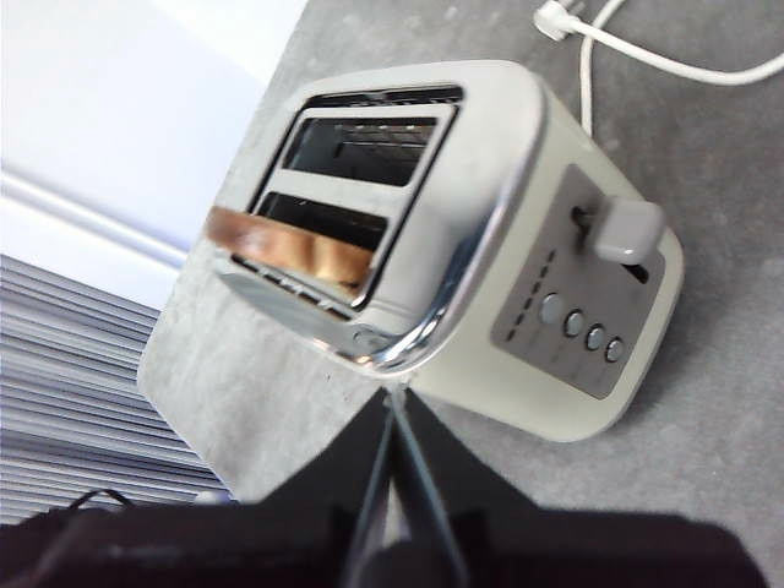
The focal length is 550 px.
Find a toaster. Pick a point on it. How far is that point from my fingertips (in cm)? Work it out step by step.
Where the fingertips would meet: at (401, 398), depth ≈ 13.4 cm
Toaster: at (512, 290), depth ≈ 23.0 cm
Ahead = object depth - fingertip depth = 23.0 - 13.4 = 9.6 cm
Right of the fingertips ≈ 4.6 cm
Down from the fingertips ≈ -2.6 cm
Straight-line distance = √(ahead² + right² + down²) = √(9.6² + 4.6² + (-2.6)²) = 11.0 cm
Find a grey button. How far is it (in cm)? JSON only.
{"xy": [594, 339], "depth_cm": 27.3}
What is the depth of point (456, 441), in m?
0.103
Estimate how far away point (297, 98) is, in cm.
38.5
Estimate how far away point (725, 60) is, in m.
0.372
